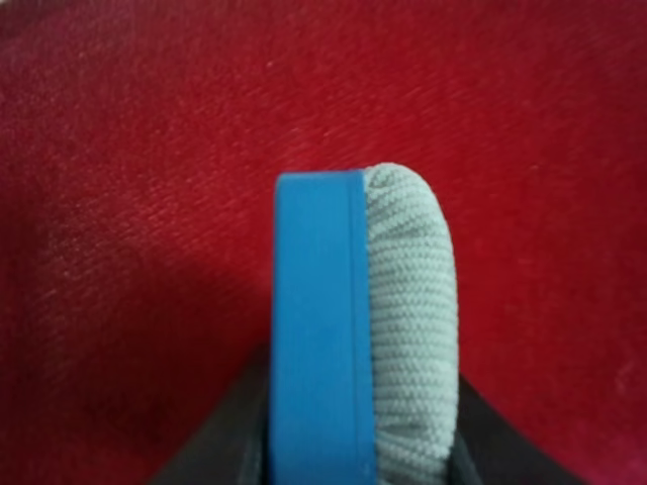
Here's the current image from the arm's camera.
Out of the spot at pixel 142,225 and the spot at pixel 575,252, the one further from the camera is the spot at pixel 575,252.
The z-distance from the camera to the spot at pixel 516,305 is 23.4cm.
In the depth comparison of the spot at pixel 44,350 and the spot at pixel 448,372, the closer one is the spot at pixel 448,372.
Looking through the camera, the spot at pixel 352,117 is about 21.5cm away.
Seen from the camera, the spot at pixel 23,369 lies at a depth of 18.0cm.
The Euclidean distance from the spot at pixel 516,305 to the spot at pixel 352,117 measures 9.4cm.
Going straight from the spot at pixel 142,225 to the spot at pixel 448,372 covers 13.1cm.
